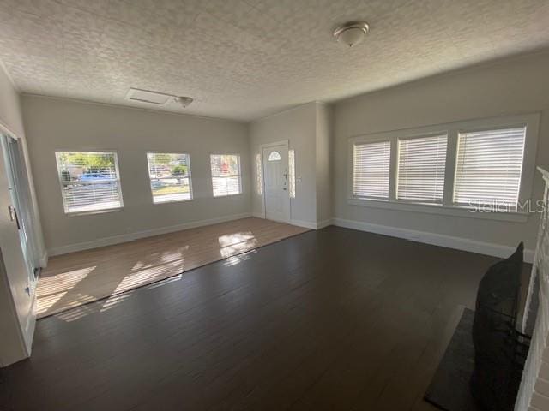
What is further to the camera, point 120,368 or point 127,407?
point 120,368

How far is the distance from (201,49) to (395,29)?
2.07 meters

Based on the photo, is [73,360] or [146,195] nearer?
[73,360]

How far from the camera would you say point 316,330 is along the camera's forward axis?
6.98 ft

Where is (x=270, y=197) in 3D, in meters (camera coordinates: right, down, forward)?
(-0.11, -0.22, 6.46)

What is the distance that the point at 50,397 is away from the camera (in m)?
1.55

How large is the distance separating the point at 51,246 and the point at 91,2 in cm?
417

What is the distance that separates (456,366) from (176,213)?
5507mm

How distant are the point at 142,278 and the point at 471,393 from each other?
3.53 meters

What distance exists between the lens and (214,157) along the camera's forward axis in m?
6.26

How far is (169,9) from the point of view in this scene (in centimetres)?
198

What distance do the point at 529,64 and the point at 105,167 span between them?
274 inches

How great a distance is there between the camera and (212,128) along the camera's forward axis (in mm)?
6098

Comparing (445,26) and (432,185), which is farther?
(432,185)

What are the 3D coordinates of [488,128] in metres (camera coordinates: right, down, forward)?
(3.14, -1.14, 3.47)

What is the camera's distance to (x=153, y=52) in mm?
2662

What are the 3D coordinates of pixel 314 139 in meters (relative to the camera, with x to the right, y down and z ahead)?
(0.86, -1.43, 5.09)

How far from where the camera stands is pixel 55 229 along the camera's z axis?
167 inches

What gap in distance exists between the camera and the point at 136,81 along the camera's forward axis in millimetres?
3514

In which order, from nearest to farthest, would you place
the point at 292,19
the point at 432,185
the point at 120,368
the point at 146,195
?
the point at 120,368
the point at 292,19
the point at 432,185
the point at 146,195

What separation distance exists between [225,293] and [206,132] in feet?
14.6

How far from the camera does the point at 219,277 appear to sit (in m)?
3.21

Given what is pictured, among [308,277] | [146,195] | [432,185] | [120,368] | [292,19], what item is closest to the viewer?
[120,368]
